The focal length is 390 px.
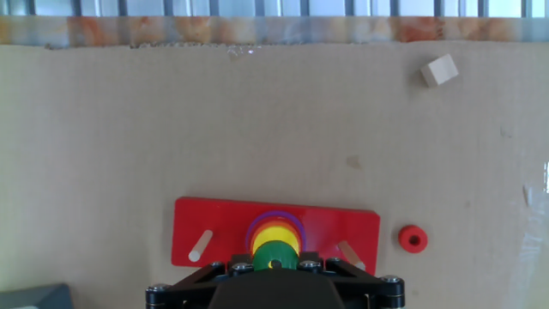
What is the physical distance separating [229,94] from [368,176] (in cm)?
14.4

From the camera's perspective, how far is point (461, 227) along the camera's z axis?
0.354m

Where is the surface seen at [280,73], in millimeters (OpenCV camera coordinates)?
(2, -76, 342)

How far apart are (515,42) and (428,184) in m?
0.148

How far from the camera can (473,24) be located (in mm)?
348

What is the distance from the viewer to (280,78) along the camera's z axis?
1.122ft

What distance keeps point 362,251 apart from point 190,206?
157 millimetres

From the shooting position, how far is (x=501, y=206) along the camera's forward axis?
13.92 inches

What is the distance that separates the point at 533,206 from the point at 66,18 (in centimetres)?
44.9

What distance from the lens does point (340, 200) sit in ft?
1.149

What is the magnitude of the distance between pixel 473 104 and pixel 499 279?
0.535 ft

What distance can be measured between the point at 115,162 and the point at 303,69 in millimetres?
185

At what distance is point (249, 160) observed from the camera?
0.346 m

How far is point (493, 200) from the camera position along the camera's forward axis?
1.158 ft

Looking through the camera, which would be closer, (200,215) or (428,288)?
(200,215)

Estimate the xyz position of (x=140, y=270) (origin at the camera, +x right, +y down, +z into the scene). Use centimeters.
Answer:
(-12.4, 10.0, 35.2)

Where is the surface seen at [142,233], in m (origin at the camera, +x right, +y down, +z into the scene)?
(-0.121, 0.066, 0.349)

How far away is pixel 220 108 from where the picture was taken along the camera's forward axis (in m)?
0.343

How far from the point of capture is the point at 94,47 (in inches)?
13.29
